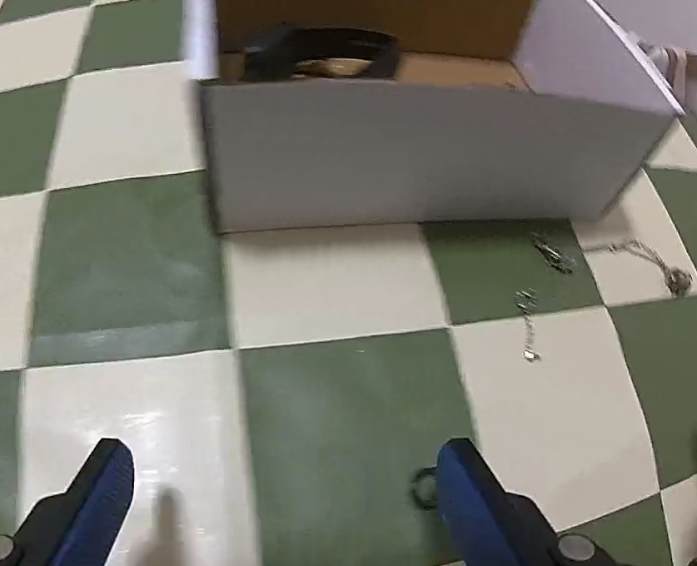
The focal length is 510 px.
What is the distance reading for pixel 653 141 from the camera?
17.9 cm

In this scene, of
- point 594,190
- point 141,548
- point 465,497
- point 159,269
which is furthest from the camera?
point 594,190

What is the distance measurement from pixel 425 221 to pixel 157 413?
126mm

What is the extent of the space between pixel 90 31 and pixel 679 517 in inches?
15.19

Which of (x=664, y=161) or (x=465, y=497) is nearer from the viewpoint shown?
(x=465, y=497)

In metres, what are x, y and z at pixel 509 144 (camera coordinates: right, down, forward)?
(0.058, -0.049, 0.171)

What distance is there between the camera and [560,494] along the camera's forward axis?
159 millimetres

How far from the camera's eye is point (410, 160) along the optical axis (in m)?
0.171

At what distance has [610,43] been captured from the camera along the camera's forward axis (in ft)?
0.636

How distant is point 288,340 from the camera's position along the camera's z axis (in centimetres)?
17.2

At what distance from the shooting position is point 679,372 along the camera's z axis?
19.2 cm

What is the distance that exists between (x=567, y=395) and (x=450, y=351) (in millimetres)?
50

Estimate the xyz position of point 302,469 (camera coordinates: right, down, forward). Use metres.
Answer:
(-0.013, 0.058, 0.151)

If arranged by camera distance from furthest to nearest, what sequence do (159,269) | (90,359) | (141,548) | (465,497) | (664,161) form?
(664,161), (159,269), (90,359), (141,548), (465,497)

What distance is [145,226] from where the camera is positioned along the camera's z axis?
18.6cm

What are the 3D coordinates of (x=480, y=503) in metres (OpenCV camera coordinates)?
(0.027, 0.042, 0.091)

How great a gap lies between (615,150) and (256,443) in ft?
0.571

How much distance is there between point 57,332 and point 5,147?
0.359 ft

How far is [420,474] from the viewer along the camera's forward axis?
0.512 ft

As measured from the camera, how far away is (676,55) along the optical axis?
2.081ft

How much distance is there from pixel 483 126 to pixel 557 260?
7.8 centimetres

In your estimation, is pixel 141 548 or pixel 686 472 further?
pixel 686 472

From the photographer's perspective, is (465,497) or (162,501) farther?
(162,501)
